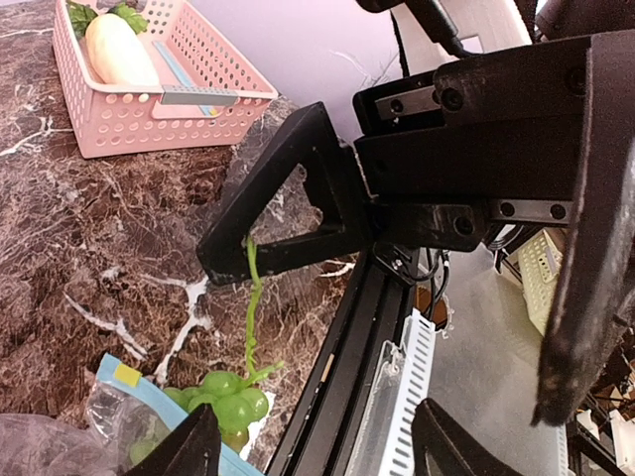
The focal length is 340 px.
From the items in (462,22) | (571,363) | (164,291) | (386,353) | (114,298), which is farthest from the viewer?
(386,353)

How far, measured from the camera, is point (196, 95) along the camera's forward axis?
26.7cm

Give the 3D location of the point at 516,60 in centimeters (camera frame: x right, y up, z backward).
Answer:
(5.6, 4.8, -7.1)

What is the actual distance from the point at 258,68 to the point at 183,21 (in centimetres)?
22.3

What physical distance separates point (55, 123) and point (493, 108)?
0.360 metres

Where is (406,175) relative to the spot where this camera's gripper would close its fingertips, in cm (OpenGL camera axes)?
(3.6, 7.9, -3.8)

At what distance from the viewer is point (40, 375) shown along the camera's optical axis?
0.487 ft

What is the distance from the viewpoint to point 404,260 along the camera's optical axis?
0.408m

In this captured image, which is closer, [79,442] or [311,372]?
[79,442]

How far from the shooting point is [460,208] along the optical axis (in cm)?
11.1

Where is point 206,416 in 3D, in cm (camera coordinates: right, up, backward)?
(-2.9, -5.0, -8.4)

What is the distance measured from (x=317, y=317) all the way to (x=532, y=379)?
0.412 metres

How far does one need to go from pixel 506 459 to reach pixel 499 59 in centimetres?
42.8

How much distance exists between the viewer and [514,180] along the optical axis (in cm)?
9.5

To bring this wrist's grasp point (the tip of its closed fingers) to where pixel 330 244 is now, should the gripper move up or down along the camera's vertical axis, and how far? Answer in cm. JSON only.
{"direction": "up", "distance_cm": 5.2}

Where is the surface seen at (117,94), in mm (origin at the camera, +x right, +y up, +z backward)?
(-149, 113, -220)

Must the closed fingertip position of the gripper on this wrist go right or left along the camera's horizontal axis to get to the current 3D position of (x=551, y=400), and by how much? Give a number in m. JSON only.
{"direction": "right", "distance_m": 0.026}

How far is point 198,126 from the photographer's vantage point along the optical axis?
1.047 feet

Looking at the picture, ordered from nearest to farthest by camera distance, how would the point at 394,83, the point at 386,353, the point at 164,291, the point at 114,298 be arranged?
1. the point at 394,83
2. the point at 114,298
3. the point at 164,291
4. the point at 386,353

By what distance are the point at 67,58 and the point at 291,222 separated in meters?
0.300

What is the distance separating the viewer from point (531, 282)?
55.2 cm

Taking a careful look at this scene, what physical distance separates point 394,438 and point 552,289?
435 mm

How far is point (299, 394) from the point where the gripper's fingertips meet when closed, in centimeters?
16.2

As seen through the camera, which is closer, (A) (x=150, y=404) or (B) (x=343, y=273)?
(A) (x=150, y=404)

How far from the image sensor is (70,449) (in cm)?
13.4

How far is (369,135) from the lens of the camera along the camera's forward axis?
0.139 metres

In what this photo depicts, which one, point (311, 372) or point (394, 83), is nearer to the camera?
point (394, 83)
